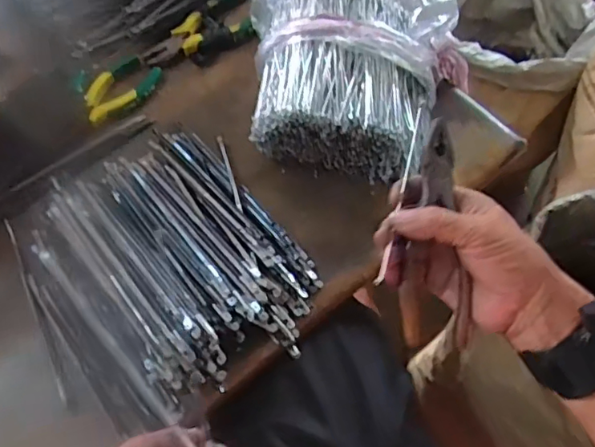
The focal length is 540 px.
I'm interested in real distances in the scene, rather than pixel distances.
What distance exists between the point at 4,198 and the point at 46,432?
225 millimetres

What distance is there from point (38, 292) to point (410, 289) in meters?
0.321

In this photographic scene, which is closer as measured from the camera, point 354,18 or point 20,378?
point 20,378

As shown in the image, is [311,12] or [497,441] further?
[497,441]

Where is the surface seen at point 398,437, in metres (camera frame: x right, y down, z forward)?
(0.093, 0.195, 0.504)

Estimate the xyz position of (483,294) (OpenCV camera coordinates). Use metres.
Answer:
(0.122, 0.046, 0.357)

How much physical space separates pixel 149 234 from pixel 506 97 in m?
0.671

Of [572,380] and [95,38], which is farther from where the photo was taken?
[95,38]

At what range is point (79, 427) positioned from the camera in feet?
1.460

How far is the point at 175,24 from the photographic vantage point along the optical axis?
0.623m

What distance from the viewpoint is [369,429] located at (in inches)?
19.00

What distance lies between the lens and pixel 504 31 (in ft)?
3.760

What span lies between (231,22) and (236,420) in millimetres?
434

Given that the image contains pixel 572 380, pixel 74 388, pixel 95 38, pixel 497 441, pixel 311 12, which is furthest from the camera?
pixel 497 441

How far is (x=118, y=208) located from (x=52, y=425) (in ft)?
0.599

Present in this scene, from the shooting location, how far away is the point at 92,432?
0.442 meters

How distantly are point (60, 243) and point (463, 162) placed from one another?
1.295 feet

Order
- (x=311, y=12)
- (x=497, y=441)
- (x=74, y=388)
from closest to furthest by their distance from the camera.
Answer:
(x=74, y=388) < (x=311, y=12) < (x=497, y=441)

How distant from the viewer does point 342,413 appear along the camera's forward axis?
0.475 m

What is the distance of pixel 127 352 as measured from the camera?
1.448 feet

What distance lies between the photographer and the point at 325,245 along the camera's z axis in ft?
1.653

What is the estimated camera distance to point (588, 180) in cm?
79.7

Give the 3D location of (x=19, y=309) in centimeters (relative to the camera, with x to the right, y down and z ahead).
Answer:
(-24.2, 7.4, 48.2)
